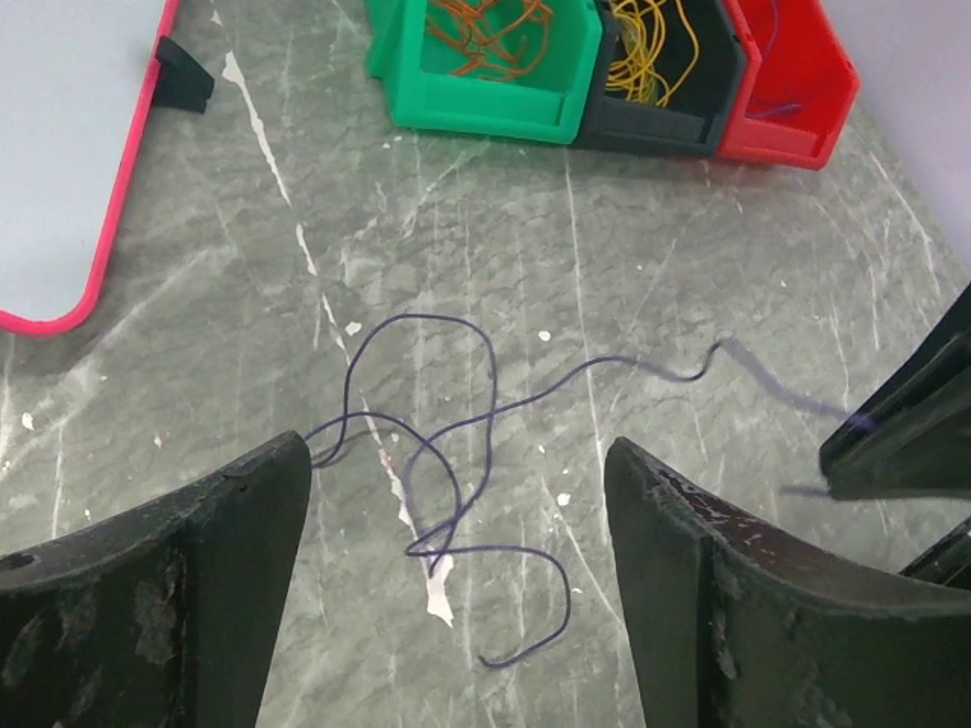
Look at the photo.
Tell me whether the green plastic bin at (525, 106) sits left of the fingers. Reply YES or NO.
NO
How much more forward travel do the fingers need to be level with the green plastic bin? Use inches.
11.1 in
